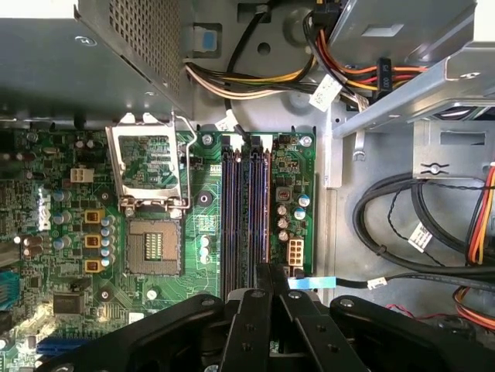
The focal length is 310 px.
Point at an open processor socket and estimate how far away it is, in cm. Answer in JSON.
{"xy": [155, 248], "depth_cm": 22.9}
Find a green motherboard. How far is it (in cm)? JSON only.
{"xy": [70, 256], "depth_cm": 23.2}
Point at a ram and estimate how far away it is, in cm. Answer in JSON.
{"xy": [267, 218], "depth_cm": 21.4}
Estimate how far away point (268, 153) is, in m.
0.212
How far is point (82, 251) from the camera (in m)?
0.231
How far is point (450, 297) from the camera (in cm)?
23.5
